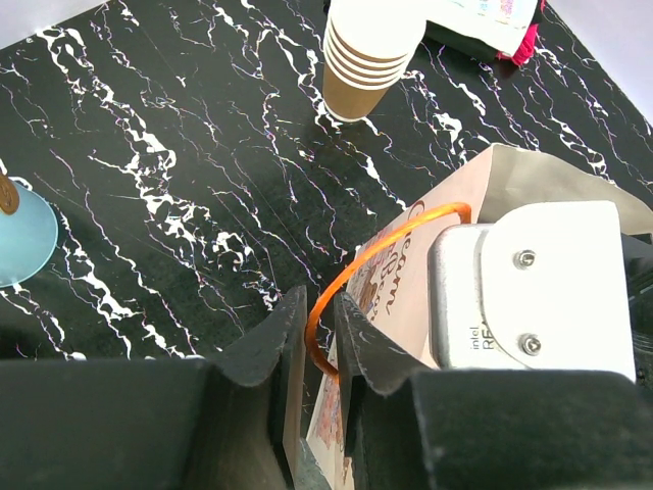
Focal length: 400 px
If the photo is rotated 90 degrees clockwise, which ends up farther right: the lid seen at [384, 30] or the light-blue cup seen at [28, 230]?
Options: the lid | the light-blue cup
the lid
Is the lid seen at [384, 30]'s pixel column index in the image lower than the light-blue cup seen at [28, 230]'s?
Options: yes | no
no
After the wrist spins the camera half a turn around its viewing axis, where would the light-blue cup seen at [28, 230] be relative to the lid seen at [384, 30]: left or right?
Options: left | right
right
